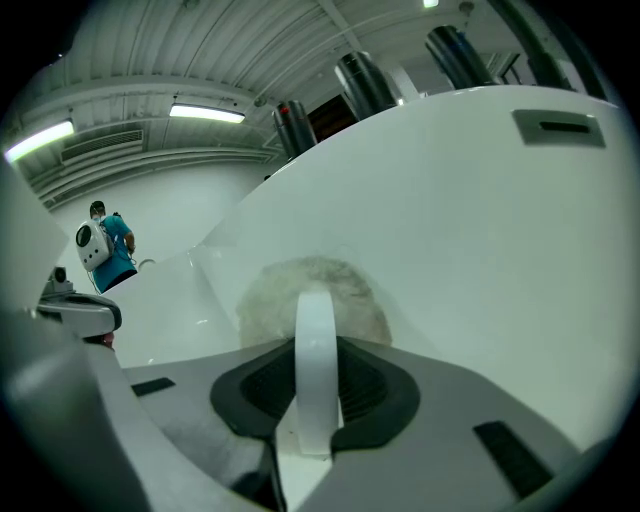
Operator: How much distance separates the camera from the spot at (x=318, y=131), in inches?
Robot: 113.9
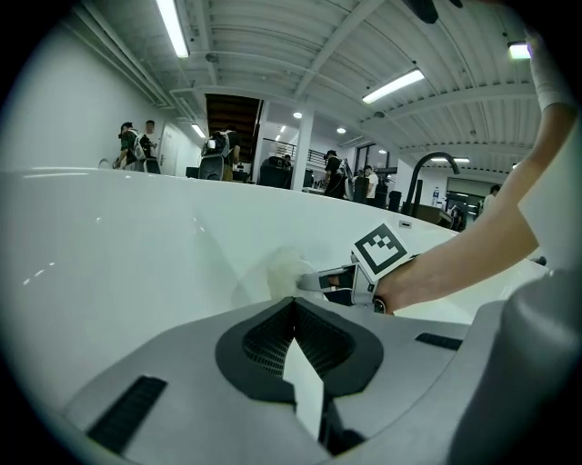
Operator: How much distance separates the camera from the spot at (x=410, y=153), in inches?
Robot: 128.0
